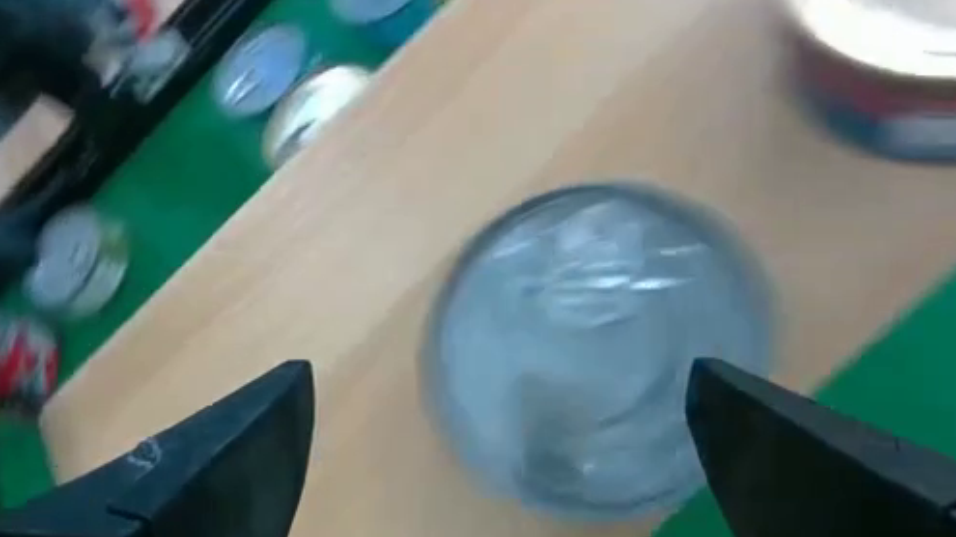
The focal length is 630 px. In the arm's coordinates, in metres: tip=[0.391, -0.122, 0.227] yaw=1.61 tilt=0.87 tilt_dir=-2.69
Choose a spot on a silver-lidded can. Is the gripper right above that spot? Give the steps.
Silver-lidded can: at (601, 346)
Going straight down, the gripper lands at: (587, 437)
Gap right in the picture ~ 0.006 m
Gap up in the picture ~ 0.021 m
Picture right, in the arm's axes = (cos(yaw), sin(yaw)) = (cos(1.61), sin(1.61)) = (-0.039, 0.999)
Picture up, in the arm's axes = (-sin(yaw), cos(yaw)) = (-0.999, -0.039)
Move = gap right * picture right + gap up * picture up = 0.006 * (-0.039, 0.999) + 0.021 * (-0.999, -0.039) = (-0.021, 0.005) m
Goal = tip + move = (0.391, -0.122) + (-0.021, 0.005) = (0.370, -0.117) m
Distance to move = sqrt((-0.021)**2 + 0.005**2) = 0.022 m
Lined up (within 0.02 m)? 0.022 >= 0.02, so no
